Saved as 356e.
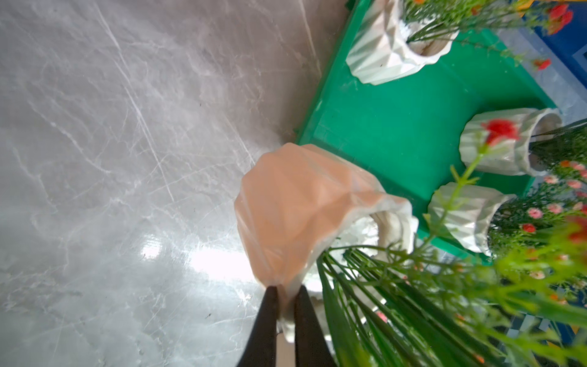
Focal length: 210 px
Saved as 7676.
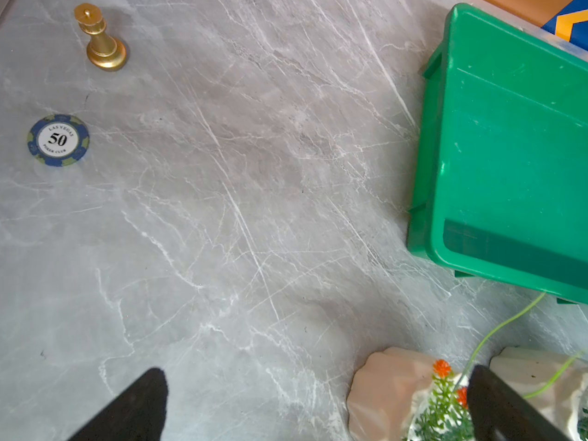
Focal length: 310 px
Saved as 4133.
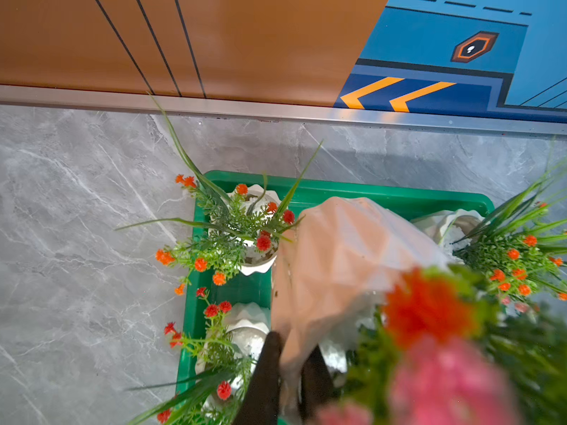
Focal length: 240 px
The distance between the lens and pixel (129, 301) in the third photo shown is 294 millimeters.
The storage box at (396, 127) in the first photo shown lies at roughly 302 millimeters from the camera.
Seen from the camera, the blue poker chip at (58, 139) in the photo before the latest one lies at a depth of 257 millimeters.
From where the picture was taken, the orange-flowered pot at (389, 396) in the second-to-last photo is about 210 millimeters away.
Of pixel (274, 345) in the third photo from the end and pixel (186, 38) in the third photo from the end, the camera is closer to pixel (274, 345) in the third photo from the end.
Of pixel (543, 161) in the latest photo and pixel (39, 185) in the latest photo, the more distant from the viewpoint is pixel (543, 161) in the latest photo.
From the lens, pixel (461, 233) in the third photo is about 287 millimeters away.
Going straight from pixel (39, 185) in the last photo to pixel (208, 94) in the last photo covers 238 millimeters.
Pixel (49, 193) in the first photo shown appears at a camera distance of 205 millimeters.
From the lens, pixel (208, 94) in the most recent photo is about 363 millimeters away.
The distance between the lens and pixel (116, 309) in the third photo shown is 291 millimeters.
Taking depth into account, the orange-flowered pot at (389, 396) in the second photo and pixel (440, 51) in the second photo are 301 millimeters apart.
